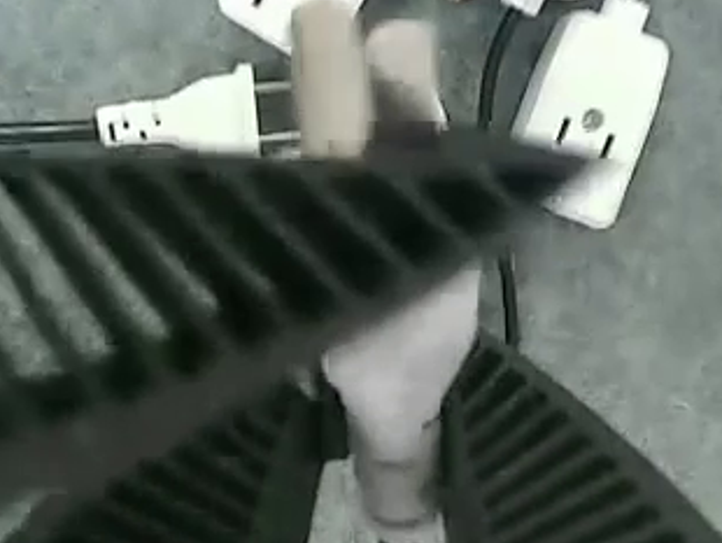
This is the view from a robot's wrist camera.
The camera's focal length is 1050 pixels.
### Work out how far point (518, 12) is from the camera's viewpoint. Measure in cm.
Point (518, 12) sits about 26.3 cm away.

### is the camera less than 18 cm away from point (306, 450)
Yep.

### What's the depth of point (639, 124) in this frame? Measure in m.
Depth: 0.254 m.

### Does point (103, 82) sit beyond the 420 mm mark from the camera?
Nope.

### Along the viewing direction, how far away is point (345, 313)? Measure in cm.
Close to 9.3 cm.

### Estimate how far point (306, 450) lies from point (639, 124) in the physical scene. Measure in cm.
I get 16.6 cm.

